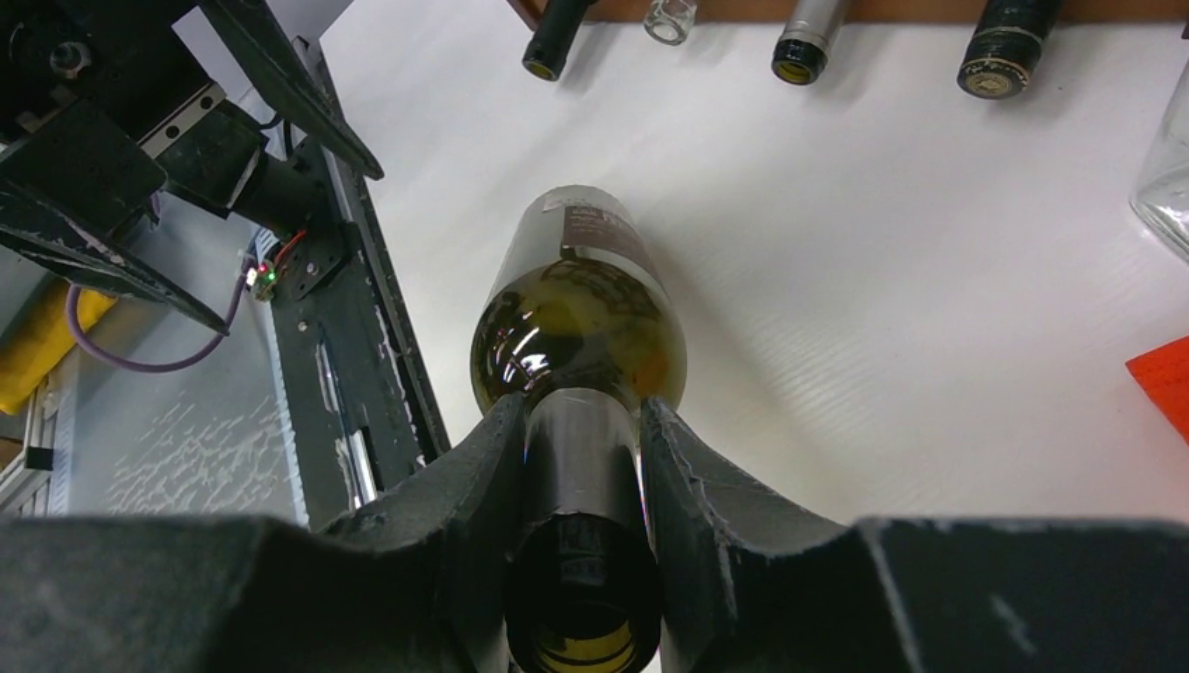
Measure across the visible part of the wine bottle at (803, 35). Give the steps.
Physical size ≈ 2.5 cm
Edge pixels: (786, 29), (830, 46)
Size in the image = √((830 − 786)² + (46 − 29)²) = 47 px
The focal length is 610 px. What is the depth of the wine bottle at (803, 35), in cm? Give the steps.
Depth = focal length × physical size / size in the image = 610 × 2.5 / 47 = 32.4 cm
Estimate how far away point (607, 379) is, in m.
0.17
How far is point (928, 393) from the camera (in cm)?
27.0
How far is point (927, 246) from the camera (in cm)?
29.1
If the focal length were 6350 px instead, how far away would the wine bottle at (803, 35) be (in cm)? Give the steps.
Depth = focal length × physical size / size in the image = 6350 × 2.5 / 47 = 337.8 cm
